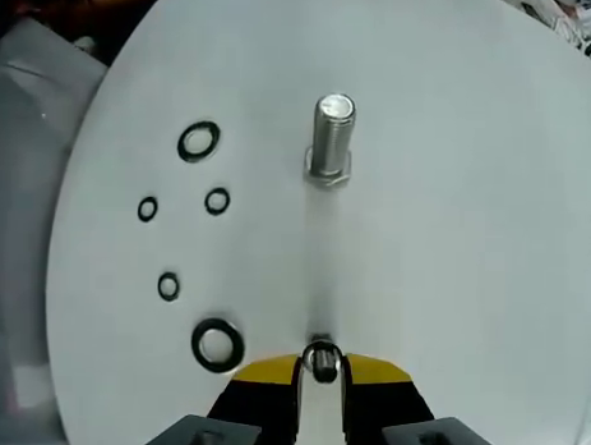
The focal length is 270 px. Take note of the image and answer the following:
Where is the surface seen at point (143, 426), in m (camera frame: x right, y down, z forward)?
(-0.118, 0.149, 0.136)

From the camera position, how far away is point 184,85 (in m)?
0.205

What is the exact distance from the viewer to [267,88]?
197 mm

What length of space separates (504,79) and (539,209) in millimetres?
153

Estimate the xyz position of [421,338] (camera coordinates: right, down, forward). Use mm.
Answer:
(79, 72, 146)

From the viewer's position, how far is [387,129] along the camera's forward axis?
0.183 metres

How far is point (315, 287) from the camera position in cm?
15.8

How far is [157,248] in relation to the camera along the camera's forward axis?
169 millimetres

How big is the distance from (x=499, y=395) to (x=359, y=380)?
16.0 cm

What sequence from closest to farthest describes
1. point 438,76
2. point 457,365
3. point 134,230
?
point 457,365, point 134,230, point 438,76

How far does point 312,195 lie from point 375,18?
0.222m

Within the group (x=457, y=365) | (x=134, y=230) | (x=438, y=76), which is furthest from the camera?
(x=438, y=76)

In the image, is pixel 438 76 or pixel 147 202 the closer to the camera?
pixel 147 202

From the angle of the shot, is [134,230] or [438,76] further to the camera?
[438,76]

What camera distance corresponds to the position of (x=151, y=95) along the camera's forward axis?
0.205 meters

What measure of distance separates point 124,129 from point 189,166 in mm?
90

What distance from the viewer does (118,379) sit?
0.146 meters

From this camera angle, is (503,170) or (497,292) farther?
(503,170)

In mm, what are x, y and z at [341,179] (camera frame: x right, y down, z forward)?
(28, -27, 164)

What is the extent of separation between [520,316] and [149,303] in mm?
270

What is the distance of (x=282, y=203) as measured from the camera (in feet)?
0.564

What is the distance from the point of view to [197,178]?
0.589 ft

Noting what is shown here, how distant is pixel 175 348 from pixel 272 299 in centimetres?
7.5
